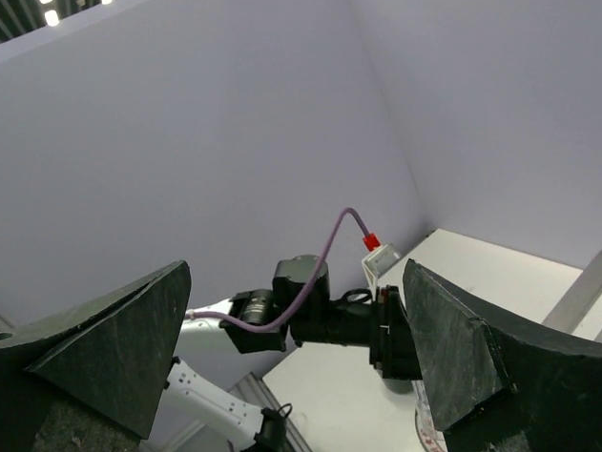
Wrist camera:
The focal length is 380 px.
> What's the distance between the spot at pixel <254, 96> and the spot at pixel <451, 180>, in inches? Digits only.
22.4
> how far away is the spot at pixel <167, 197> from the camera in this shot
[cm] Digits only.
81.2
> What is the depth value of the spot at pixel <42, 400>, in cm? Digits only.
6.9
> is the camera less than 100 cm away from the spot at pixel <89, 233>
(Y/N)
Y
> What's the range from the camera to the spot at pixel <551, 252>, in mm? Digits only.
870
